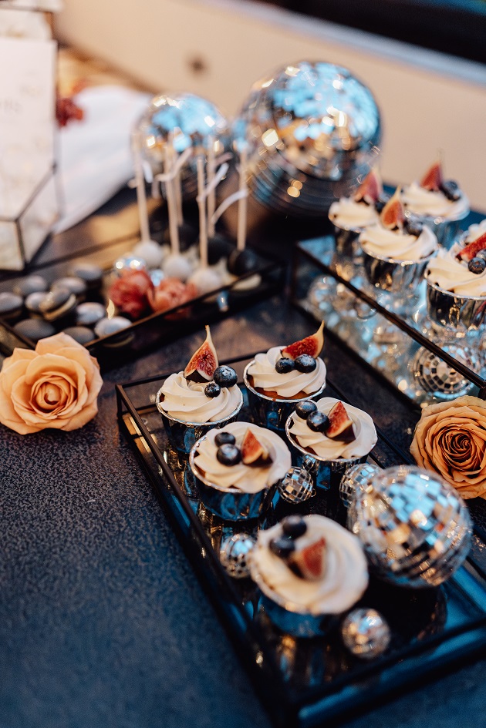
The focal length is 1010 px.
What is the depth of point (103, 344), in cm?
84.4
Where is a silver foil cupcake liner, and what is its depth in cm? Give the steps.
Position in the image: (230, 496)
Opposite edges: (192, 477), (262, 513)
Size in pixels = √((262 − 192)² + (513 − 477)²) = 79 px
Real size ≈ 5.2 cm
Depth = focal length × real size ÷ size in pixels = 1010 × 5.2 ÷ 79 = 66.5 cm
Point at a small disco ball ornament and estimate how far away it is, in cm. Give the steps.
Position in the image: (411, 527)
Opposite edges: (369, 481), (453, 572)
Size in pixels = √((453 − 369)² + (572 − 481)²) = 124 px
Real size ≈ 7.6 cm
Depth = focal length × real size ÷ size in pixels = 1010 × 7.6 ÷ 124 = 61.9 cm
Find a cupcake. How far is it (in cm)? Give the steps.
Position in the image: (198, 398)
Opposite edges: (173, 446), (209, 330)
Size in pixels = √((209 − 173)² + (446 − 330)²) = 121 px
Real size ≈ 8.7 cm
Depth = focal length × real size ÷ size in pixels = 1010 × 8.7 ÷ 121 = 72.6 cm
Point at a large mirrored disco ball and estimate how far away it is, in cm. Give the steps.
Position in the image: (308, 136)
Opposite edges: (281, 212), (335, 65)
Size in pixels = √((335 − 281)² + (212 − 65)²) = 157 px
Real size ≈ 15.0 cm
Depth = focal length × real size ÷ size in pixels = 1010 × 15.0 ÷ 157 = 96.5 cm
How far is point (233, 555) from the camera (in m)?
0.65
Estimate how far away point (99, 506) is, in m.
0.71
